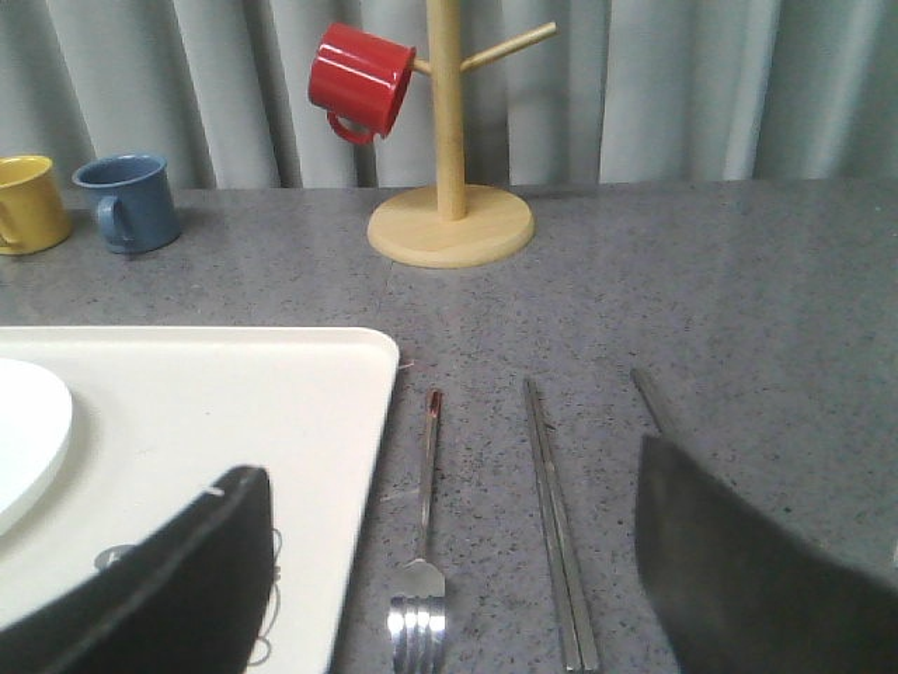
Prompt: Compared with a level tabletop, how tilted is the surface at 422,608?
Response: 11 degrees.

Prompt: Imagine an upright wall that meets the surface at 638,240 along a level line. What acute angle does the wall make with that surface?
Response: 90 degrees.

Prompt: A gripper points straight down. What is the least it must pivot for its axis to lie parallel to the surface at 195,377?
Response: 89 degrees.

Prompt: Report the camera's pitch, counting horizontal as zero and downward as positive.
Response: 35 degrees.

